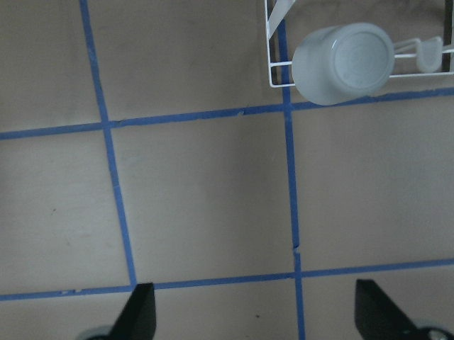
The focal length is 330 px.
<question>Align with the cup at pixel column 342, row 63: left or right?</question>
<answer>right</answer>
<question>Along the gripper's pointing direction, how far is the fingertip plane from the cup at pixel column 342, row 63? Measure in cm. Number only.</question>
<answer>10.8</answer>
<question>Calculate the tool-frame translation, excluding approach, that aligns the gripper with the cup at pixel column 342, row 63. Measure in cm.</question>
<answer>right: 7.7, up: 13.3</answer>
